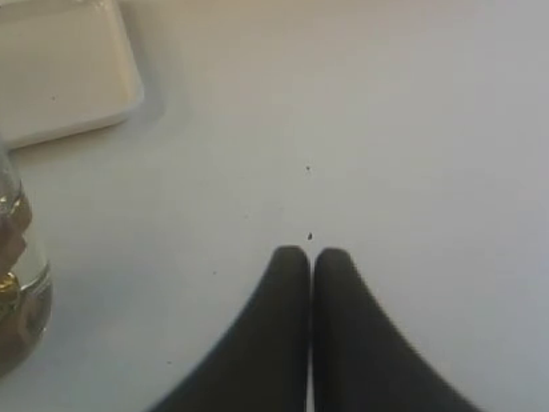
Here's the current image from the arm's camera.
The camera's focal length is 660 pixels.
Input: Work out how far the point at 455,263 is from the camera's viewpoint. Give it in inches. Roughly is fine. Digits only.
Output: 13
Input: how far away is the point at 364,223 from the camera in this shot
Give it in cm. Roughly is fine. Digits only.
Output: 37
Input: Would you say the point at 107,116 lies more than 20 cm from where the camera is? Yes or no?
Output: Yes
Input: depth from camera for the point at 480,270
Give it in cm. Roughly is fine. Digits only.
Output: 34
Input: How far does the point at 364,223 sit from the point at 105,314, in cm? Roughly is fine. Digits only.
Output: 14
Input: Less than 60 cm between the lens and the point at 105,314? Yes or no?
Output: Yes
